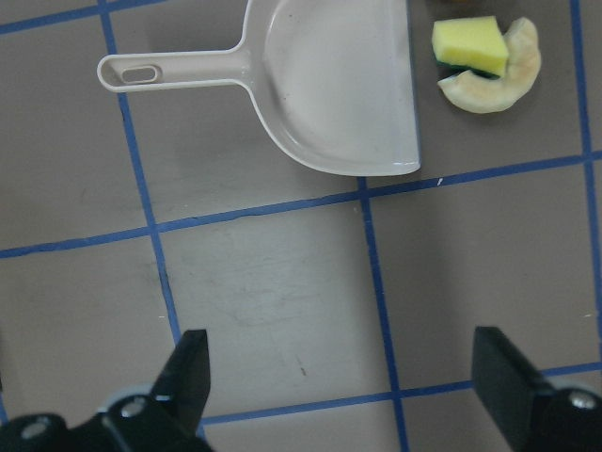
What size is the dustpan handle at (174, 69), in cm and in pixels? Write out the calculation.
Real size ~ 13.1 cm
Edges: (98, 74), (249, 65)
Apparent size = sqrt((249 - 98)**2 + (74 - 65)**2) = 151 px
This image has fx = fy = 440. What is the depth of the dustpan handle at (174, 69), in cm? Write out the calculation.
Distance from the camera = focal length * real size / apparent size = 440 * 13.1 / 151 = 38.2 cm
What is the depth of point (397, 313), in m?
0.49
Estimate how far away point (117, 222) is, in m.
0.49
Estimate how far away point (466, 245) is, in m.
0.48
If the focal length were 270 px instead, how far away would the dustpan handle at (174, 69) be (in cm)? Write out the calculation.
Distance from the camera = focal length * real size / apparent size = 270 * 13.1 / 151 = 23.4 cm
